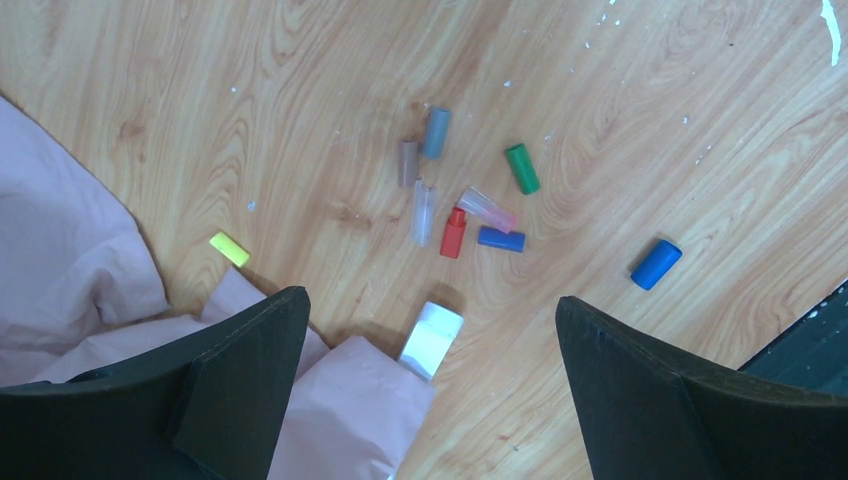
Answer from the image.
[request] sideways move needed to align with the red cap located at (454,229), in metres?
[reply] Right 0.014 m
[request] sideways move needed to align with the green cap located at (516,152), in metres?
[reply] Right 0.049 m
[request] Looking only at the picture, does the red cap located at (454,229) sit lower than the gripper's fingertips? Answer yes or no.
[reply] No
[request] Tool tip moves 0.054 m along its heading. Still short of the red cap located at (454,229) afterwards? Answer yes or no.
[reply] Yes
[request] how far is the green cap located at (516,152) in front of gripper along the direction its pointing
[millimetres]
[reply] Around 128 mm
